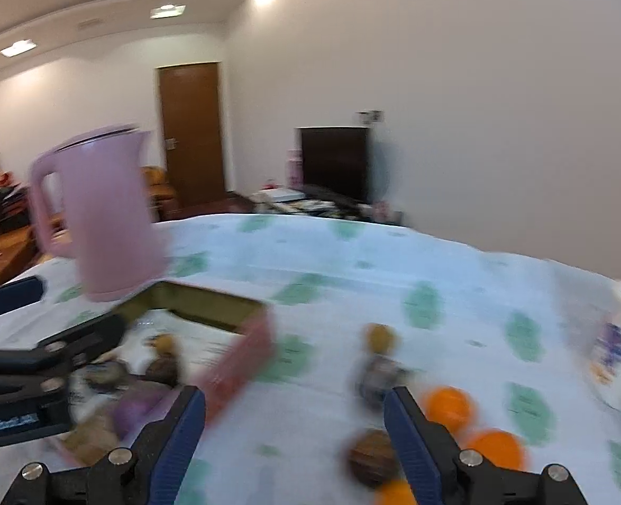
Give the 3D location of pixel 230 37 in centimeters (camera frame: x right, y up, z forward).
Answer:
(-96.3, 284.8, 346.1)

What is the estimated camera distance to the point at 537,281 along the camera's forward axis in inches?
12.27

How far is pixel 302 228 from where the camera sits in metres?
0.436

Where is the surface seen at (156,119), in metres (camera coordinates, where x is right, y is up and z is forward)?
(-1.946, 1.808, 3.659)

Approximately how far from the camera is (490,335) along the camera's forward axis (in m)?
0.294

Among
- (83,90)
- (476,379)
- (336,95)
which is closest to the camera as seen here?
(476,379)

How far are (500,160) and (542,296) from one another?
1.087 metres

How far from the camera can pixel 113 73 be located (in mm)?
3171

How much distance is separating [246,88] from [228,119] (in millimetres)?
821

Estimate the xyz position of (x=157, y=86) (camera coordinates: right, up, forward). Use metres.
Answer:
(-1.919, 2.258, 3.520)

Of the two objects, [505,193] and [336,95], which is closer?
[505,193]

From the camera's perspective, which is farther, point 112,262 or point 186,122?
point 186,122

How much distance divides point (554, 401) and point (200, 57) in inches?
186.94

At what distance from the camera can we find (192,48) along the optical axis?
356.1 cm

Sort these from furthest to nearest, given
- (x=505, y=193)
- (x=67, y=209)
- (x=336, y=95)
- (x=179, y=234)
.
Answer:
(x=336, y=95) → (x=505, y=193) → (x=179, y=234) → (x=67, y=209)

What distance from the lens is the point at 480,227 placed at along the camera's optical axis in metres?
1.303

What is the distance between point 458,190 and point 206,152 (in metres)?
3.586

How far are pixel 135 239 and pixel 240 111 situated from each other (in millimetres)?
3663

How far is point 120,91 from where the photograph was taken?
3.292 metres

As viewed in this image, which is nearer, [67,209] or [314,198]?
[67,209]

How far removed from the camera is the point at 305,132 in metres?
2.164

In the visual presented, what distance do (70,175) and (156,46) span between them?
437.4 centimetres

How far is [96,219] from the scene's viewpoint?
13.59 inches
